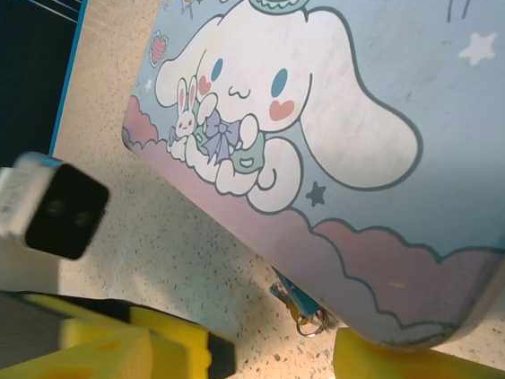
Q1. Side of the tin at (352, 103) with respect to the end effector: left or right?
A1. Right!

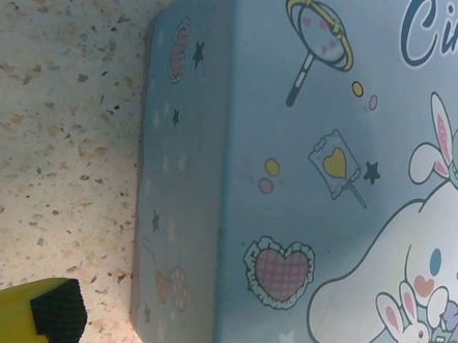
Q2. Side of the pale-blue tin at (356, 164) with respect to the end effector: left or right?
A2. Right!

